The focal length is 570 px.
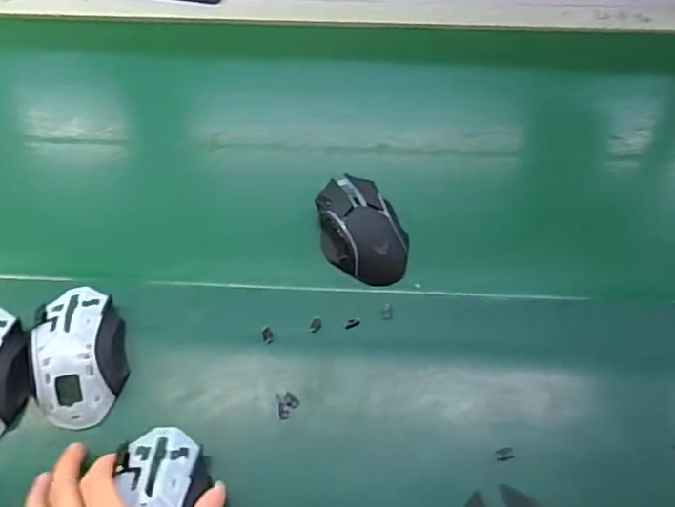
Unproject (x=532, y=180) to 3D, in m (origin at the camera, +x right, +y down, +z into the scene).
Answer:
(0.451, -0.169, 1.317)

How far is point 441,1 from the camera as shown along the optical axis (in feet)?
2.384

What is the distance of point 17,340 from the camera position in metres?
0.460

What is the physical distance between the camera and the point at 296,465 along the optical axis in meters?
0.423

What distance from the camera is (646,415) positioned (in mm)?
1060

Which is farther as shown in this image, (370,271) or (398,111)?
(398,111)

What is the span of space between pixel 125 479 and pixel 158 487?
2.5cm

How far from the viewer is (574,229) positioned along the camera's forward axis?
1.200m

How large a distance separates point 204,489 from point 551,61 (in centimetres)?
62.1

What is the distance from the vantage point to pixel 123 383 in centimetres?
45.6

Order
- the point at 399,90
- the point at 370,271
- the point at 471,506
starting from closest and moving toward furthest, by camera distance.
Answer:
the point at 471,506
the point at 370,271
the point at 399,90

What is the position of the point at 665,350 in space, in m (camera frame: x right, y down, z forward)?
(0.565, 0.167, 0.979)

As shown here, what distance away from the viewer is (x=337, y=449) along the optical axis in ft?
1.421

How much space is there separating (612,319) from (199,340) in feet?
3.038

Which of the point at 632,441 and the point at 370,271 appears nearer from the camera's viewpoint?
the point at 370,271

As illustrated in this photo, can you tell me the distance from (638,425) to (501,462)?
81.3 centimetres

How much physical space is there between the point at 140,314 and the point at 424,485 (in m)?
0.294

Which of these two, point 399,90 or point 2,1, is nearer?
point 399,90

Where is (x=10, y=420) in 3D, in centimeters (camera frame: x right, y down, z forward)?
(-25.4, 13.0, 44.3)

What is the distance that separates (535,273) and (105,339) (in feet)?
3.775

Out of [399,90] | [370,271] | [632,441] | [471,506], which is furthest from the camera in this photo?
[632,441]

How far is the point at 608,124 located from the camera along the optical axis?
101.4 centimetres

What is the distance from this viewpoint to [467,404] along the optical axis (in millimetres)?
446
